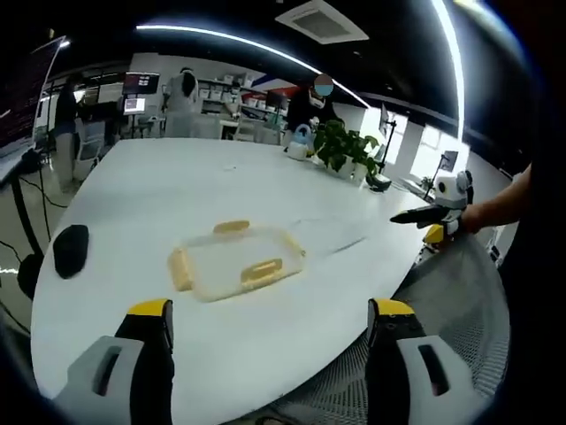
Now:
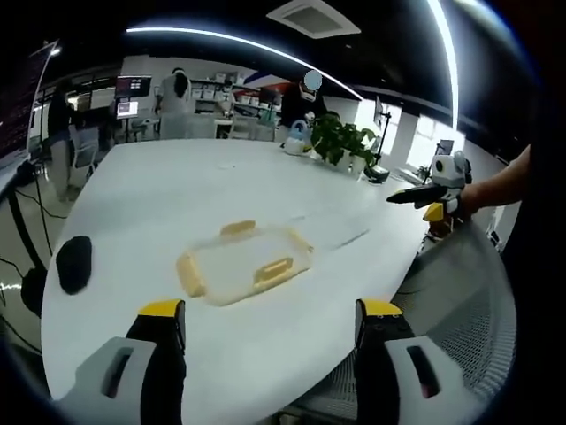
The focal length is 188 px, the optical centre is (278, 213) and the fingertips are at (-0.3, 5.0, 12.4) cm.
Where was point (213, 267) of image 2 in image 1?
[204, 264]
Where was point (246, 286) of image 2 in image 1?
[234, 284]
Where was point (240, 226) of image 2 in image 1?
[233, 225]
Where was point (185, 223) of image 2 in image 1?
[180, 220]
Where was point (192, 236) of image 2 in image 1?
[186, 233]
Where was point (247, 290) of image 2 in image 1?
[235, 288]
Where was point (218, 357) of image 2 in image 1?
[202, 352]
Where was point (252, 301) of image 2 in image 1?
[239, 299]
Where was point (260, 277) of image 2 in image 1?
[248, 276]
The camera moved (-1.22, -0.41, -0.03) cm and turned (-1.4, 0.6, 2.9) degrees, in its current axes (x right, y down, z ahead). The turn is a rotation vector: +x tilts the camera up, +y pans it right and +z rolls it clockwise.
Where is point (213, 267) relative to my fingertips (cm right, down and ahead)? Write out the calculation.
Match in image 1: (204, 264)
Lens distortion: small
Without the rotation = (204, 264) rotated by (1.4, -0.6, -2.9) degrees = (205, 263)
Parallax in x = 205 - 213 = -8 px, too small to triangulate
Depth by eye ≈ 23.2 cm
Right of the camera ≈ -8.6 cm
Down from the camera ≈ 7.1 cm
Offset = (right, down, depth) - fingertips = (-8.6, 7.1, 23.2) - (-0.3, 5.0, 12.4) = (-8.3, 2.1, 10.8) cm
Would closing now pinch that exact spot? no
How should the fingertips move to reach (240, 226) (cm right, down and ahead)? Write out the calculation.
Match in image 1: (233, 225)
Lens distortion: small
Without the rotation = (233, 225) rotated by (1.4, -0.6, -2.9) degrees = (232, 223)
Parallax in x = 232 - 240 = -8 px, too small to triangulate
Depth by eye ≈ 28.1 cm
Right of the camera = (x - centre x) * depth / focal length = (240 - 278) * 28.1 / 188 = -5.7 cm
Down from the camera = (y - centre y) * depth / focal length = (226 - 213) * 28.1 / 188 = 1.9 cm
Offset = (right, down, depth) - fingertips = (-5.7, 1.9, 28.1) - (-0.3, 5.0, 12.4) = (-5.4, -3.1, 15.7) cm
Would closing now pinch that exact spot? no
